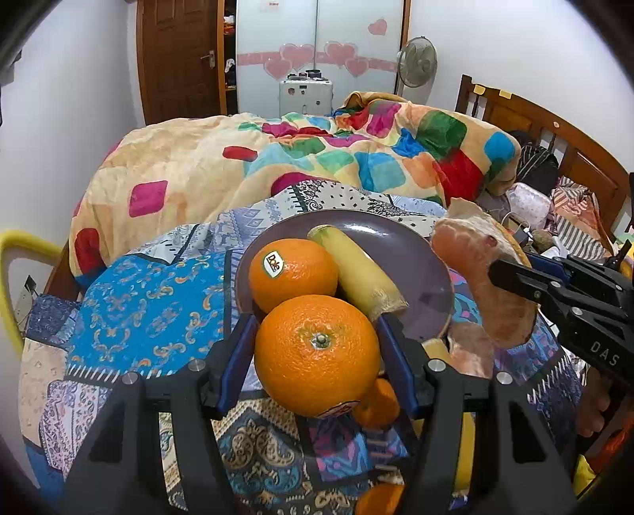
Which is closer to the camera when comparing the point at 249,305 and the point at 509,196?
the point at 249,305

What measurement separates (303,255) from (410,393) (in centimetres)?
12.2

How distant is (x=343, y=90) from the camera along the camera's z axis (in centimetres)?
168.4

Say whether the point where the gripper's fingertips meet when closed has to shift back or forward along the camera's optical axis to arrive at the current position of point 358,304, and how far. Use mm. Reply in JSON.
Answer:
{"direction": "forward", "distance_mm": 43}

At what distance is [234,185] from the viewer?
1.429ft

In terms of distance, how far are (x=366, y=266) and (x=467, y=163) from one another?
0.519m

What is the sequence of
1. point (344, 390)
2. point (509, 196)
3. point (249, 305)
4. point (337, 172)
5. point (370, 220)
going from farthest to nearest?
point (509, 196), point (337, 172), point (370, 220), point (249, 305), point (344, 390)

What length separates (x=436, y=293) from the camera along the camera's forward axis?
0.196 m

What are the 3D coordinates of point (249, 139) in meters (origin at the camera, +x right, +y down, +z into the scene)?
(-0.193, -0.325, 0.608)

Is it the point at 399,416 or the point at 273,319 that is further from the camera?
the point at 399,416

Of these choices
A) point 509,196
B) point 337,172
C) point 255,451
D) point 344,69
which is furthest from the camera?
point 344,69

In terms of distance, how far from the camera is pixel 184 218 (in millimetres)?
387

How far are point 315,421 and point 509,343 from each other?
142 millimetres

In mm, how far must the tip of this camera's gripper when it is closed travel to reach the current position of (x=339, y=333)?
33

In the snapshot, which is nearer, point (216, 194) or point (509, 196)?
point (216, 194)

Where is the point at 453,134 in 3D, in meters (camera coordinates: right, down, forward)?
(0.368, -0.330, 0.528)

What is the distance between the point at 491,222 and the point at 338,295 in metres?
0.130

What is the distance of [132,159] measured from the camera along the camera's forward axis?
0.439 meters

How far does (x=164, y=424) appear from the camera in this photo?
0.391 ft

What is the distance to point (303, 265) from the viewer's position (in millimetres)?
166

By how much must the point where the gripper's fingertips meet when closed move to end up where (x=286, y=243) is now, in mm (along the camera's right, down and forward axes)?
(-23, -43, 50)

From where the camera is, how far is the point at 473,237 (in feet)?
0.456

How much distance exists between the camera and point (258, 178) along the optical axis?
399mm

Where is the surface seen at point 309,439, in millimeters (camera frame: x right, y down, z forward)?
(-6, 120, 125)

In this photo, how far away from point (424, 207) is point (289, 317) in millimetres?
478

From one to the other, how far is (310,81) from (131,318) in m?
1.682

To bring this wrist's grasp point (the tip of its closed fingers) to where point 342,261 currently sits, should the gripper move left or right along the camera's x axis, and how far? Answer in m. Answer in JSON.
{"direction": "right", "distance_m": 0.020}
